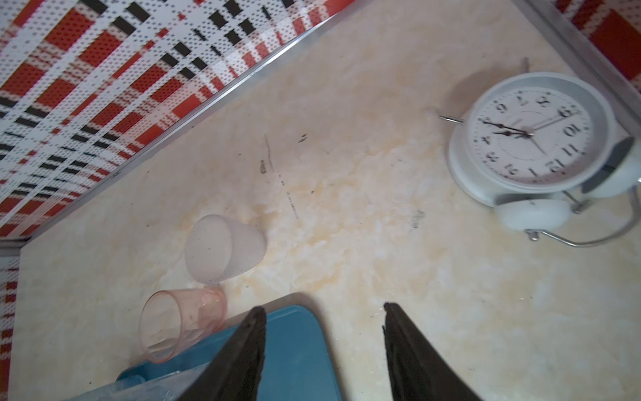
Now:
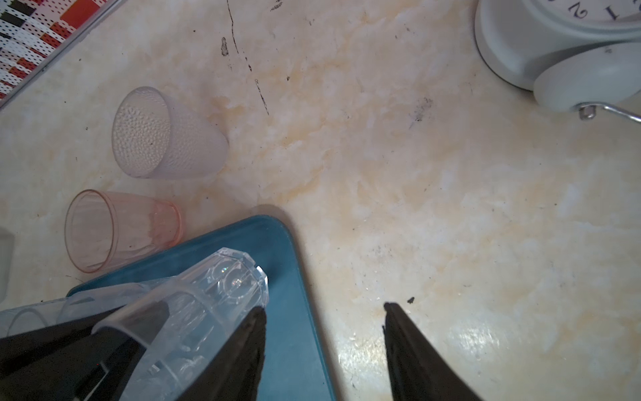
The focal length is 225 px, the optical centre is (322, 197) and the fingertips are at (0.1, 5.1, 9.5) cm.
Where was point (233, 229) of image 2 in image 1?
[270, 315]
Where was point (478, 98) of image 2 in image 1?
[458, 212]
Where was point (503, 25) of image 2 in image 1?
[465, 168]
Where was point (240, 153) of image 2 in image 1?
[275, 249]
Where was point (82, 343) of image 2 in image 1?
out of view
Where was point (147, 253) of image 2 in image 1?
[198, 339]
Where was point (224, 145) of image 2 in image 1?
[263, 243]
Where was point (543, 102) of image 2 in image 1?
[503, 222]
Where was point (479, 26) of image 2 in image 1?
[450, 162]
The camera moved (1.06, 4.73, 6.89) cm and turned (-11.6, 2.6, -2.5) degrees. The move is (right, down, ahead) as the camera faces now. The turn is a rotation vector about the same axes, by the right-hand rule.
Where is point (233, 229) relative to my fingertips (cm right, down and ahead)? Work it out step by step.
Same point in image 1: (270, 315)
Lens distortion: small, but non-square pixels can throw off triangulation
Depth ≈ 24.9 cm
Right of the camera ≈ -9.8 cm
Down from the camera ≈ 3.3 cm
Offset = (right, down, depth) - fingertips = (-9.8, 3.3, 24.9) - (0.1, 5.1, 9.5) = (-9.9, -1.8, 15.4) cm
Is that point where the fingertips would close? no
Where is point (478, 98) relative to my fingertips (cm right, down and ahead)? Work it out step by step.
Same point in image 1: (458, 212)
Lens distortion: small, but non-square pixels can throw off triangulation
Depth ≈ 18.8 cm
Right of the camera ≈ 13.1 cm
Down from the camera ≈ -7.7 cm
Offset = (right, down, depth) - fingertips = (13.1, -7.7, 18.8) - (0.1, 5.1, 9.5) = (13.0, -12.8, 9.3) cm
Is that point where the fingertips would close? no
